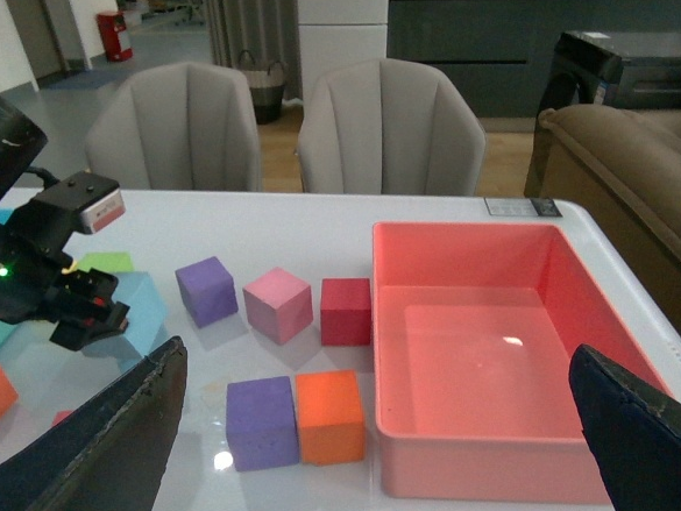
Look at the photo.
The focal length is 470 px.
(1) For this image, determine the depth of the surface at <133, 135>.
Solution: 1.222m
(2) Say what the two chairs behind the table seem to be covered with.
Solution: They seem to be covered in a grey-beige fabric.
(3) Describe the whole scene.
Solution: A white table holds colourful cubes in purple, pink, red, orange, blue and green, next to a pink bin. Part of a black robotic device reaches in from the left, and dark gripper fingers show at the lower corners. Behind the table are two padded chairs, a brown upholstered seat on the right, and a room with a red fire extinguisher and a woven basket.
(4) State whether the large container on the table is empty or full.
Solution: Empty.
